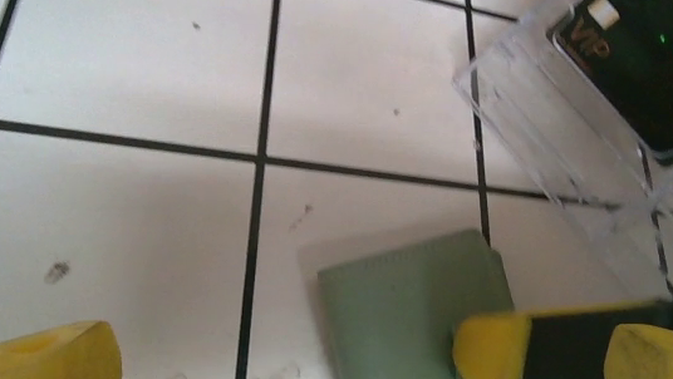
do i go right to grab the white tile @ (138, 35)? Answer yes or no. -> No
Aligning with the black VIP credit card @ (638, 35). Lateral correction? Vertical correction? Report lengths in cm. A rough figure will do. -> Right 12 centimeters, up 3 centimeters
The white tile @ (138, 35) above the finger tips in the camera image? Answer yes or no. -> Yes
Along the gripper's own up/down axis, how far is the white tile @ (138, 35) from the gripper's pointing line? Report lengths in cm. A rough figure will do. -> Up 3 centimeters
